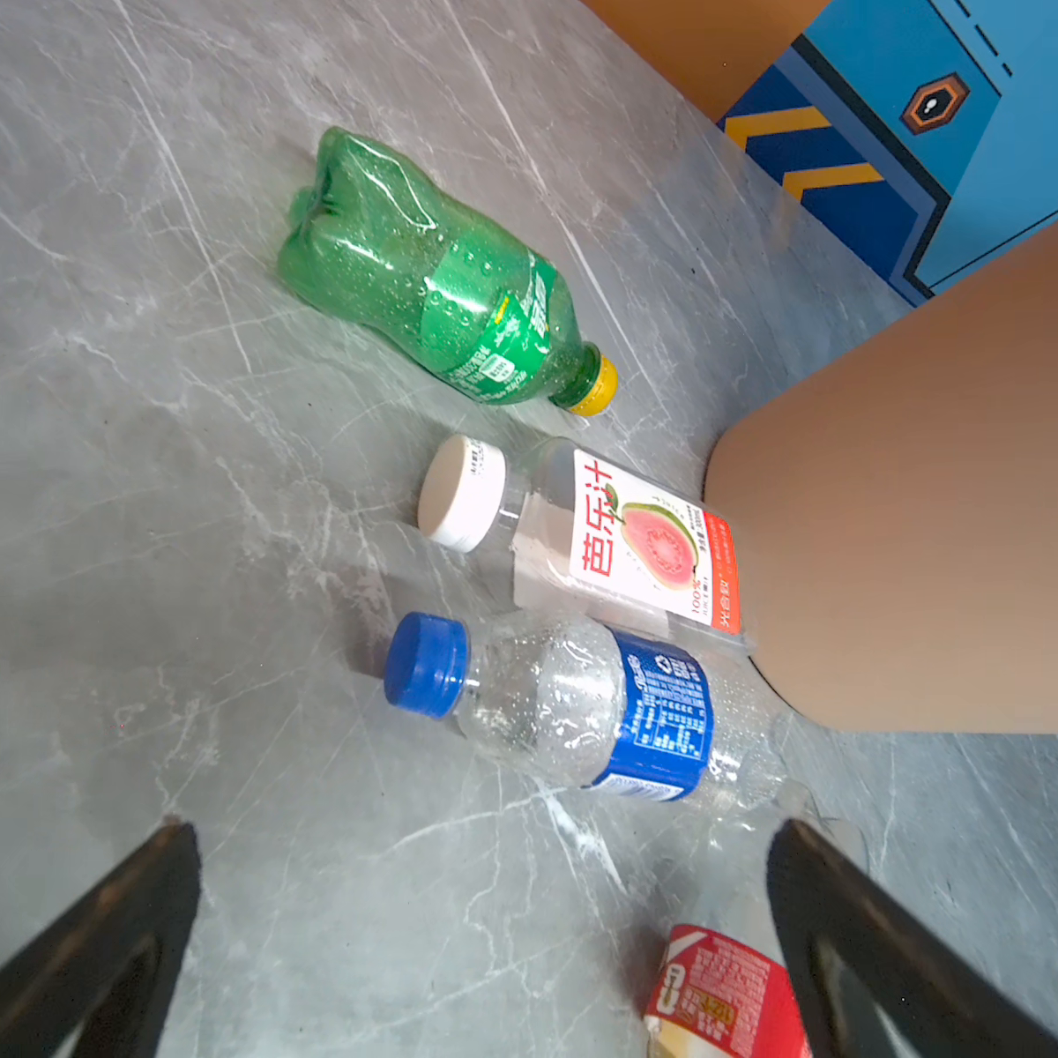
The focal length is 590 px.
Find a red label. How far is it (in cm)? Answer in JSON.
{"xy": [727, 585], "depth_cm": 25.9}
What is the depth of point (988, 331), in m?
0.24
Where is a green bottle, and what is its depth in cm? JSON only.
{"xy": [398, 258], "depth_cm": 20.8}
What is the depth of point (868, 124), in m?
0.52
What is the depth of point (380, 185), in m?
0.20
